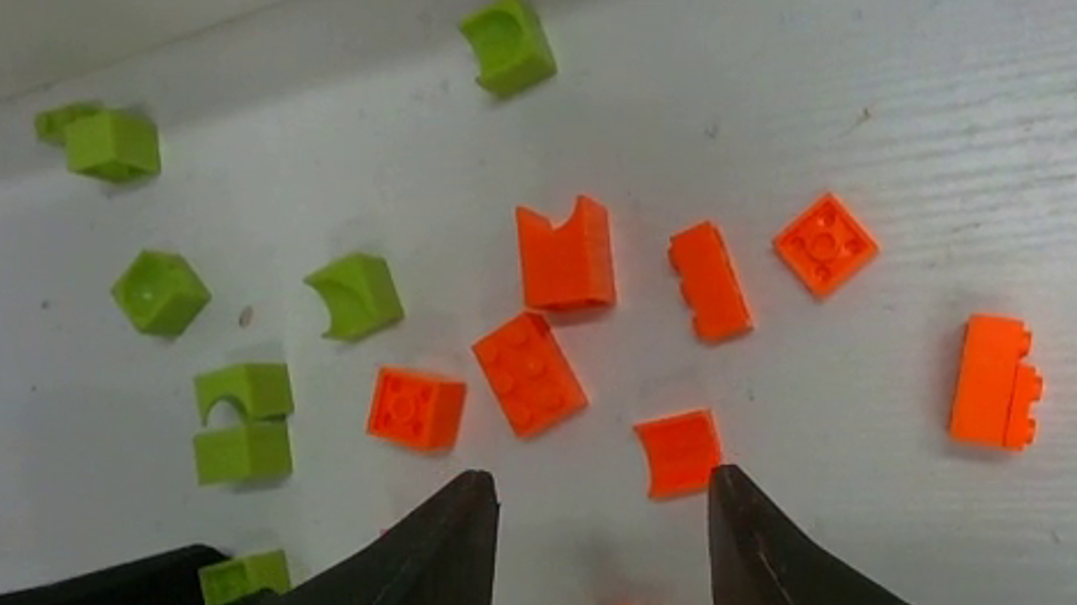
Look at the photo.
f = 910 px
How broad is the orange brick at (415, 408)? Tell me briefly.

Roughly 2.0 cm.

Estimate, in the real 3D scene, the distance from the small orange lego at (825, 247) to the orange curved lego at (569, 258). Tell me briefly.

5.3 cm or so.

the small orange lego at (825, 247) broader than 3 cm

no

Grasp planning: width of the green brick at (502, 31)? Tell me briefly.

About 1.7 cm, judging by the image.

